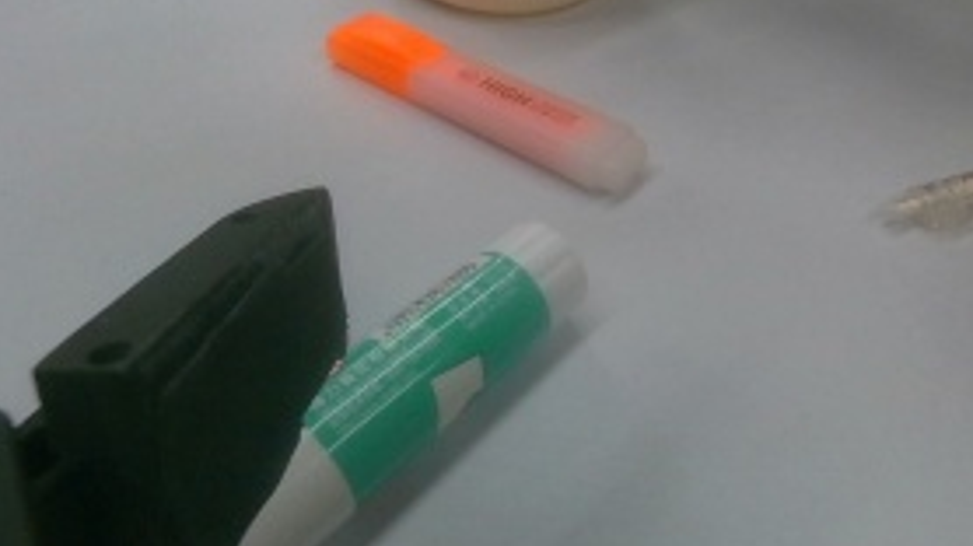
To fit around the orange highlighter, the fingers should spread 0.02 meters.
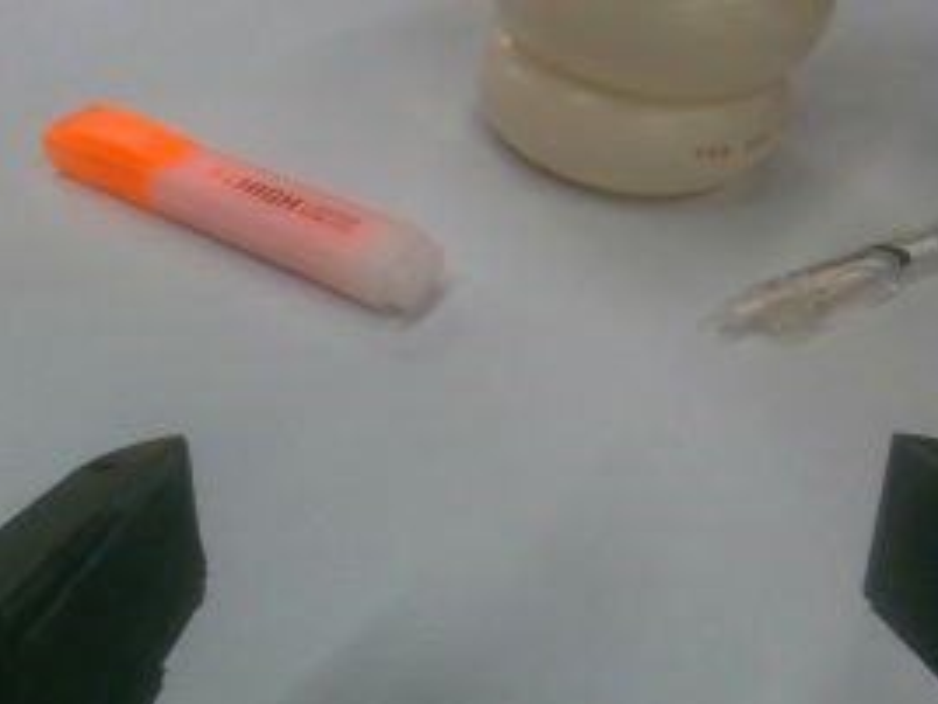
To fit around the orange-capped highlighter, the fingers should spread 0.02 meters.
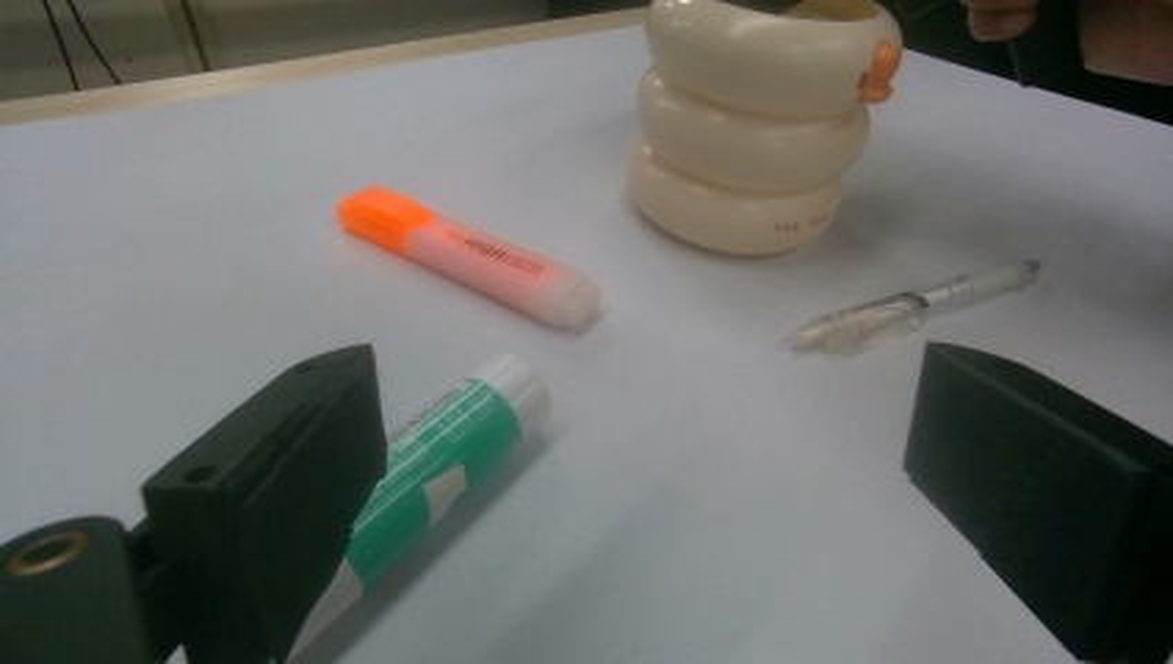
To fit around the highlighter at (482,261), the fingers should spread 0.02 meters.
